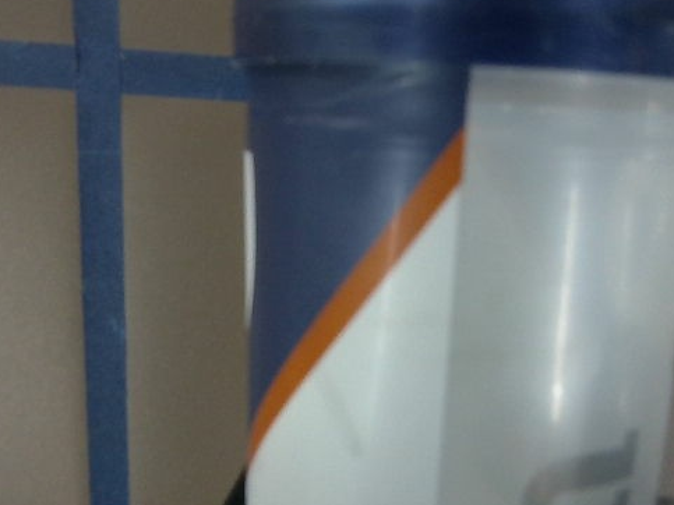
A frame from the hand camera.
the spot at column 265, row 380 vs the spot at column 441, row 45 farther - The spot at column 265, row 380
